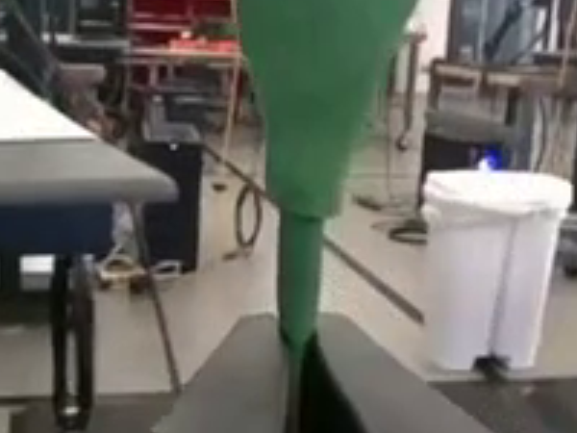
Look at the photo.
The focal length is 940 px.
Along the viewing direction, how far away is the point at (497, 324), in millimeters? 3076
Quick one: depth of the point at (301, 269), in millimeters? 100
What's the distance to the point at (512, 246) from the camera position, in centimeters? 301.5
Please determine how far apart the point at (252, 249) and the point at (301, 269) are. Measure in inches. 166.0
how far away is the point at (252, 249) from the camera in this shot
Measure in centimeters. 431.0
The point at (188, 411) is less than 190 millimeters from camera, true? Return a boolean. True
